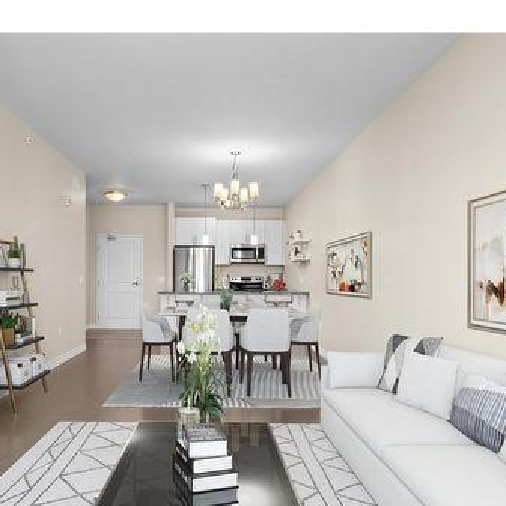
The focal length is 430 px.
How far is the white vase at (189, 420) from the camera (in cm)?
210.7
